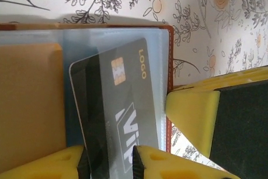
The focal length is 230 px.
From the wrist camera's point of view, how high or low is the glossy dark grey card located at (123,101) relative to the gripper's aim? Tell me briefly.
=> 1.5 centimetres up in the wrist view.
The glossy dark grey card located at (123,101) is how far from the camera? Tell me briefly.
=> Approximately 10.3 centimetres.
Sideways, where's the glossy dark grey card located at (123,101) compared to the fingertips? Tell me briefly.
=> 0.5 centimetres to the right, roughly.
